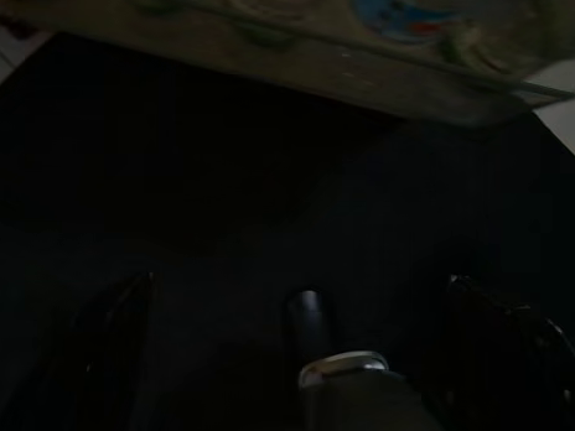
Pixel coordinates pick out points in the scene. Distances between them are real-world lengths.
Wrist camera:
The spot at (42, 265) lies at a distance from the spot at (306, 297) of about 304 millimetres.
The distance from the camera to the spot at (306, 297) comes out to 602 millimetres.
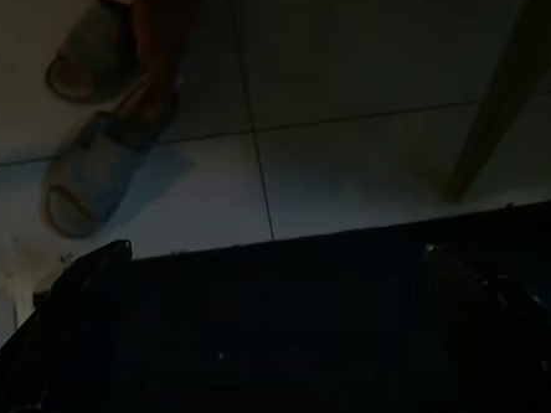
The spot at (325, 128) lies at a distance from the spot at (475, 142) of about 208 millimetres.
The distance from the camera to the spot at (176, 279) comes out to 587 millimetres.
